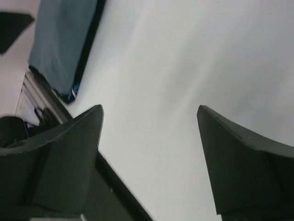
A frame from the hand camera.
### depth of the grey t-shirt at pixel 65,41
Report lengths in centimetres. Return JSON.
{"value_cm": 41.6}

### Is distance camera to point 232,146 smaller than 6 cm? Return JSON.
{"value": false}

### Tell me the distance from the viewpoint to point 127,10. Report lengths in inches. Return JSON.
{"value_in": 14.8}

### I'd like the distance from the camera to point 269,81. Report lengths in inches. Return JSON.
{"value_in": 8.0}

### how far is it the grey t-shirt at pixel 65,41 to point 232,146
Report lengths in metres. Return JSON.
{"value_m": 0.442}

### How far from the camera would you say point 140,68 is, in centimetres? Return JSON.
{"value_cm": 33.4}

